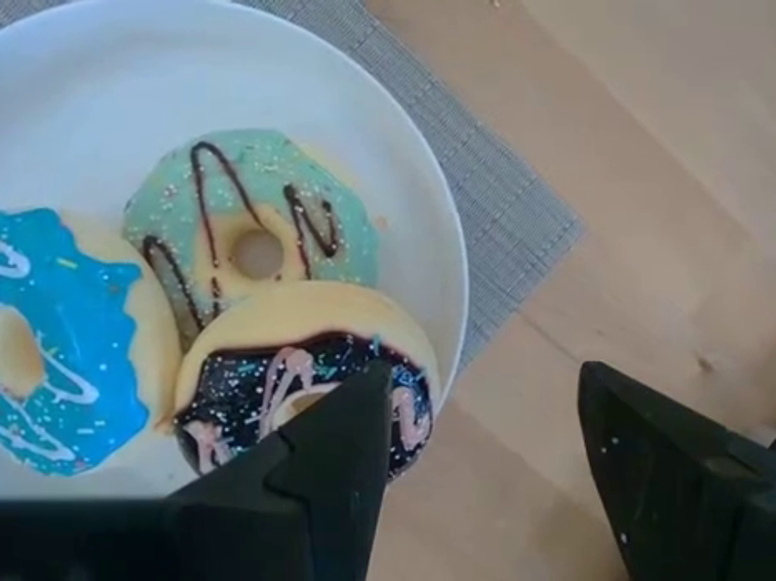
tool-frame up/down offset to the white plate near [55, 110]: 2 in up
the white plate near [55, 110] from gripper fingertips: 7 in
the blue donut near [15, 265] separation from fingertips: 5 in
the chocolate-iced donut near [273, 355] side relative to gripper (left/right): left
